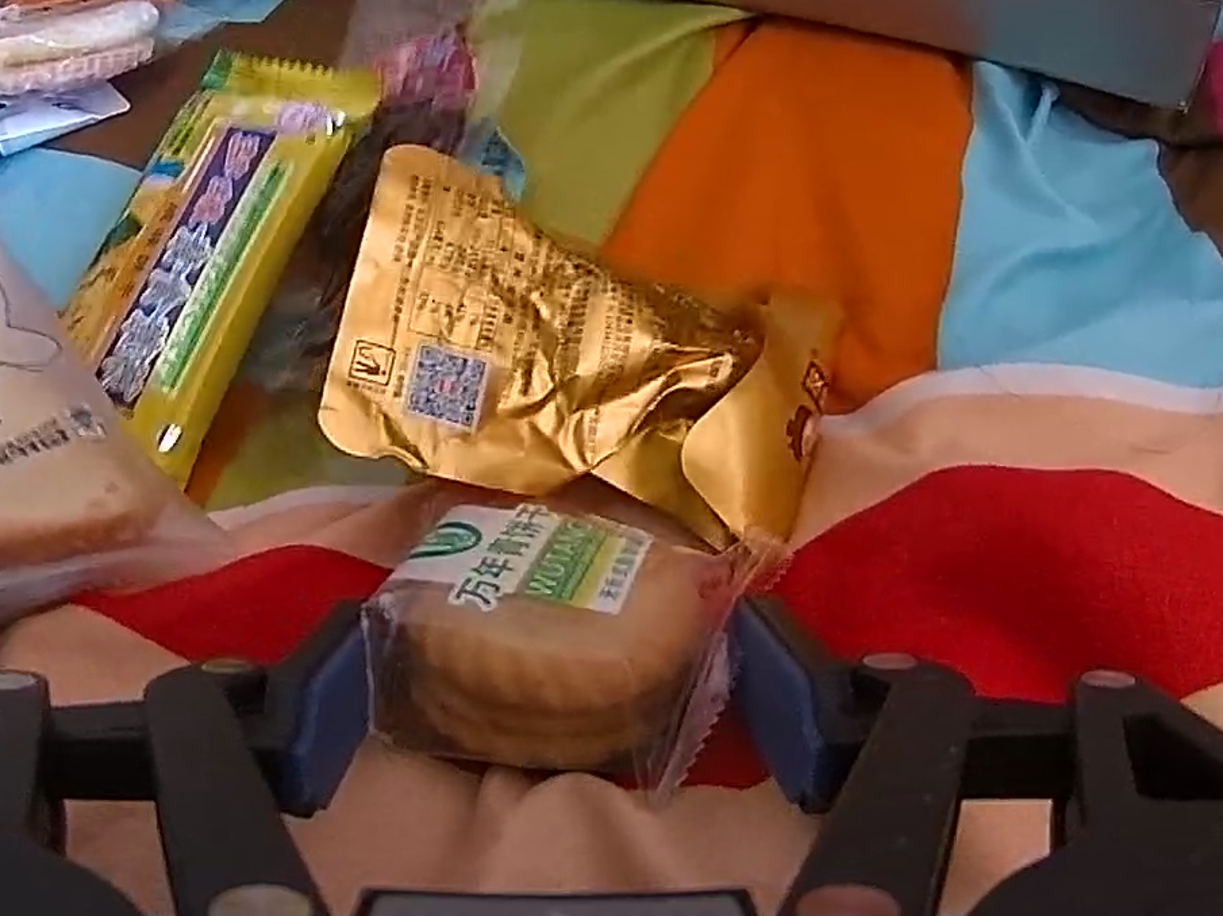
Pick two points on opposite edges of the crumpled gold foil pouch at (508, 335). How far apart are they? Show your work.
Actual size: about 8.9 cm
Opposite edges: (344, 291), (805, 415)
Size in pixels = sqrt((805 - 344)^2 + (415 - 291)^2) = 477 px
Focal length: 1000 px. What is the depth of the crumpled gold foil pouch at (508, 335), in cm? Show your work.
Distance from the camera = focal length * actual size / size in pixels = 1000 * 8.9 / 477 = 18.7 cm
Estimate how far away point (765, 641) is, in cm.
11.4
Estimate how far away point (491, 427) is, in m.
0.172
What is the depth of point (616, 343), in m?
0.181
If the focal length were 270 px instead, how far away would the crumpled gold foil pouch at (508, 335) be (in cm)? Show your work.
Distance from the camera = focal length * actual size / size in pixels = 270 * 8.9 / 477 = 5.0 cm
